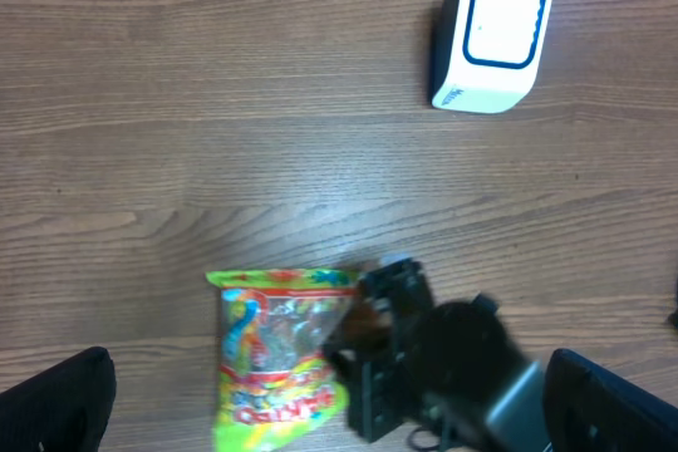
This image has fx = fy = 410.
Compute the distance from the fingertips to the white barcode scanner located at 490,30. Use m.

Close to 0.386 meters.

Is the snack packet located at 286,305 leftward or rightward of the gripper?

Hmm, left.

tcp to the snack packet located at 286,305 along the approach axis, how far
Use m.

Around 0.239 meters to go.

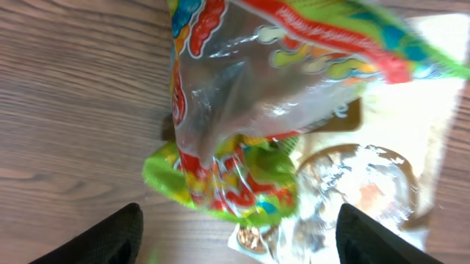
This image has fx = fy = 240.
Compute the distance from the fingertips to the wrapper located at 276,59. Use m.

Close to 0.064 meters.

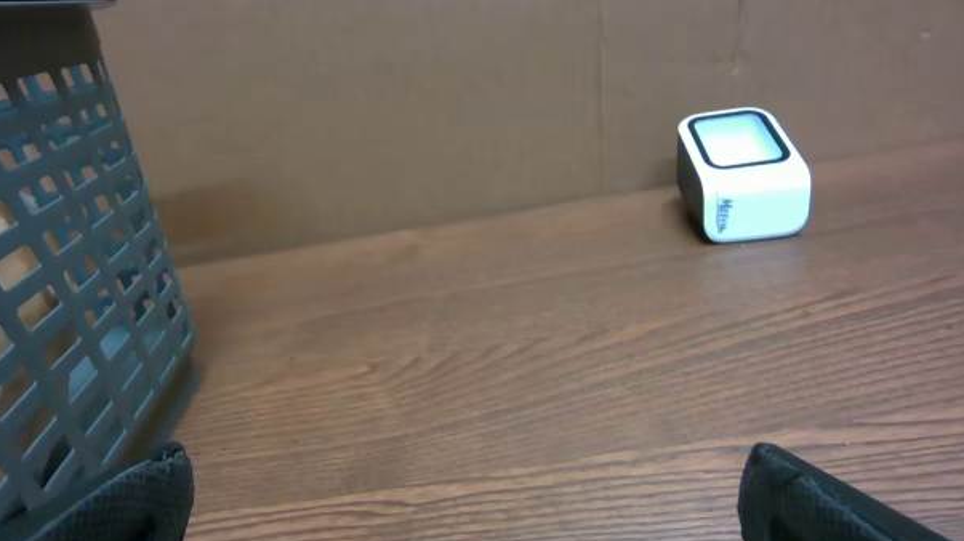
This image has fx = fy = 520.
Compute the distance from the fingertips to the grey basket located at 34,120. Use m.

Close to 0.299 meters.

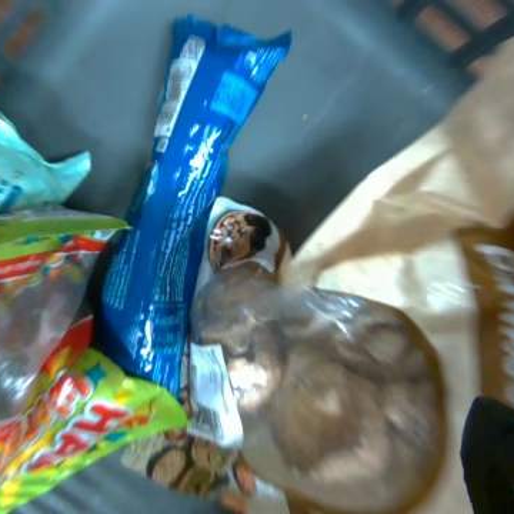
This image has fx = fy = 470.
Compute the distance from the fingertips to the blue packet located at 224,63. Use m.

Close to 0.157 meters.

